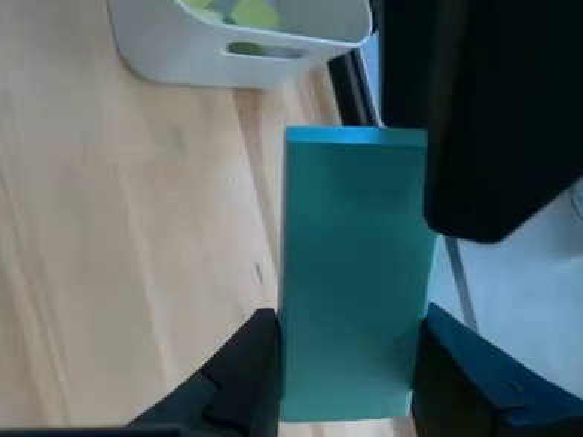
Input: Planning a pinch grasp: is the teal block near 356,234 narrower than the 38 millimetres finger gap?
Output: Yep.
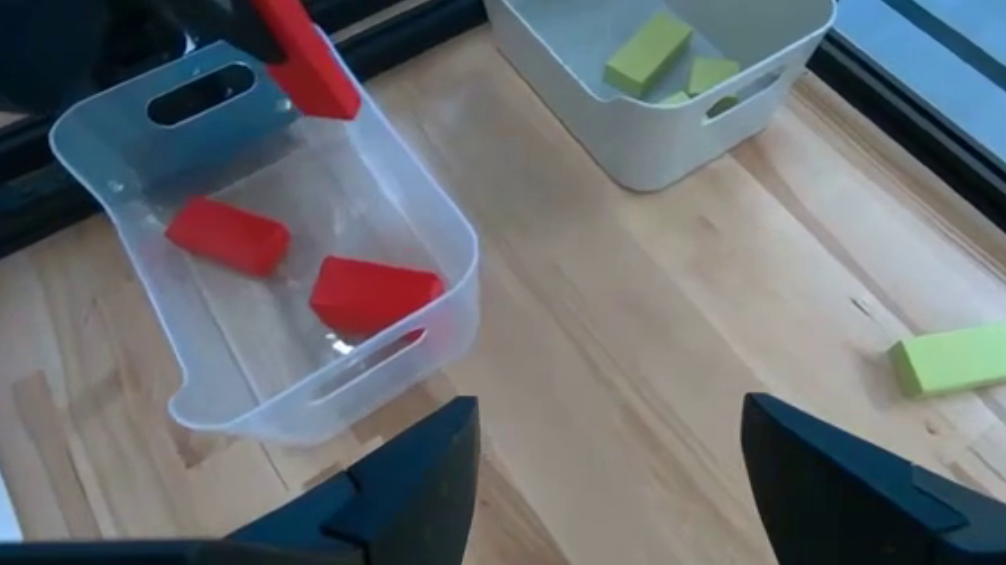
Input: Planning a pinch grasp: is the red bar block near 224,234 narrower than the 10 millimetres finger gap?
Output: Nope.
